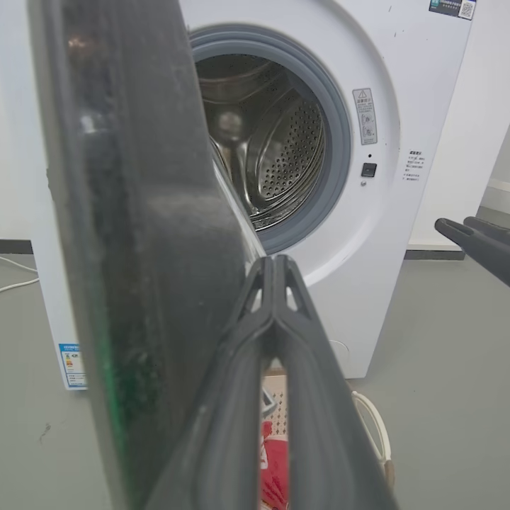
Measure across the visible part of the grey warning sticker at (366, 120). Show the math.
Real size ~ 8.3 cm
Endpoints: (361, 88), (371, 144)
Size in pixels = sqrt((371 - 361)**2 + (144 - 88)**2) = 57 px
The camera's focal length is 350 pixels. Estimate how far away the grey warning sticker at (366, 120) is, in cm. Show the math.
Depth = focal length * real size / size in pixels = 350 * 8.3 / 57 = 51.0 cm
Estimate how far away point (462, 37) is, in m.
0.472
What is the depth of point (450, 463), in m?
0.639
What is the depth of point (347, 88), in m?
0.499
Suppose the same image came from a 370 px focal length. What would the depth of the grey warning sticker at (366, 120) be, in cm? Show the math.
Depth = focal length * real size / size in pixels = 370 * 8.3 / 57 = 53.9 cm
